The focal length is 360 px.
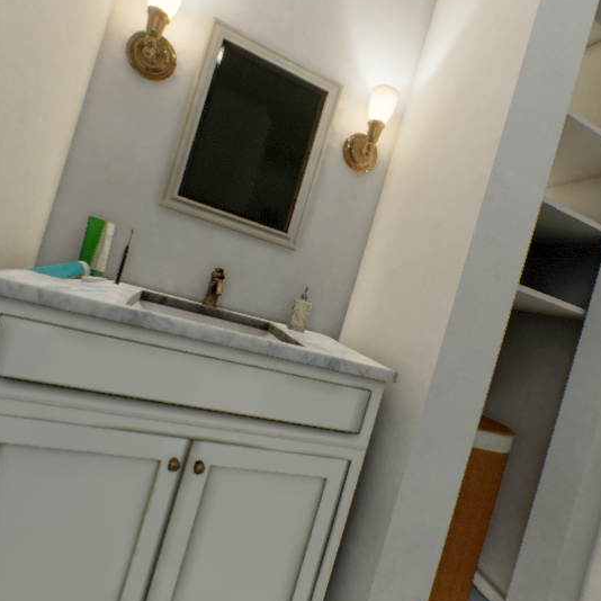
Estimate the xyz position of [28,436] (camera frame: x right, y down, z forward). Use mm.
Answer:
(-536, 266, 720)

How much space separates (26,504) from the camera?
2.42ft

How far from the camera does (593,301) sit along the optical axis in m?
1.26

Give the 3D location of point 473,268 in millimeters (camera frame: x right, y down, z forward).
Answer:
(454, -85, 943)

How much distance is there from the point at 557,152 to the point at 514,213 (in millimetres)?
709

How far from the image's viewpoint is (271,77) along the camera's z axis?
1.27 m

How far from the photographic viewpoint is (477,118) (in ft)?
3.37

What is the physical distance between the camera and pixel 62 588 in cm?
78

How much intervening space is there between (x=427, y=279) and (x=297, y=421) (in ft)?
1.79

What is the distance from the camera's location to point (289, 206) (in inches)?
52.8

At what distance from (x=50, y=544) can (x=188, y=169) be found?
41.8 inches

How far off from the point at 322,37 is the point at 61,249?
118cm

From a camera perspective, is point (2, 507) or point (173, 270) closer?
point (2, 507)

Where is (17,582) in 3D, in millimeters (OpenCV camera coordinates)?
(-575, 571, 748)

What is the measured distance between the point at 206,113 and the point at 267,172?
28 centimetres

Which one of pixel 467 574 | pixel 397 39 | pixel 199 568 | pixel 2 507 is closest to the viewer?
pixel 2 507

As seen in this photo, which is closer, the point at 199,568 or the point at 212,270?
the point at 199,568

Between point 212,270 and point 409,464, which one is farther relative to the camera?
point 212,270

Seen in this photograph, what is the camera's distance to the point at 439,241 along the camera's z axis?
1.04 m

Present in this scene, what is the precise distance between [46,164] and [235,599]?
4.04ft

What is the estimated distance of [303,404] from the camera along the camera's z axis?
35.4 inches

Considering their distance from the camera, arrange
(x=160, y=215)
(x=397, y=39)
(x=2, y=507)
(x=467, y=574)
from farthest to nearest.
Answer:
(x=397, y=39) → (x=467, y=574) → (x=160, y=215) → (x=2, y=507)

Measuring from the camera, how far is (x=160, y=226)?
47.6 inches
